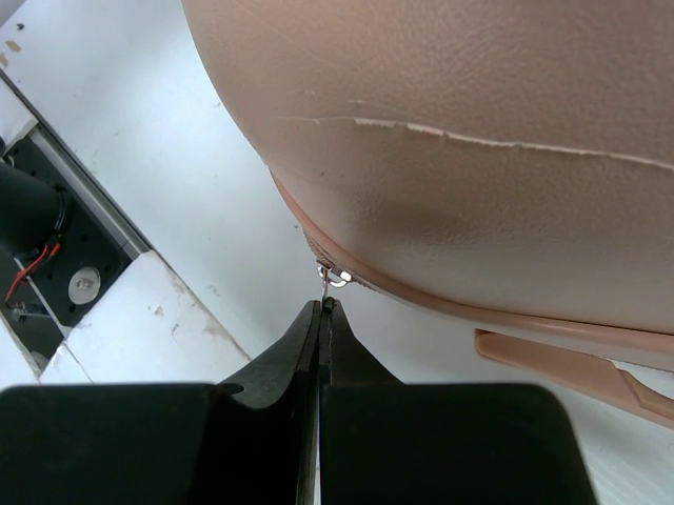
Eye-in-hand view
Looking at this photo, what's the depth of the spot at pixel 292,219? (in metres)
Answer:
0.286 metres or so.
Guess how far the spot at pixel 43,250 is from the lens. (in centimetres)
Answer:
Its depth is about 33.6 centimetres.
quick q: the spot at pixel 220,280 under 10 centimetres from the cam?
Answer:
No
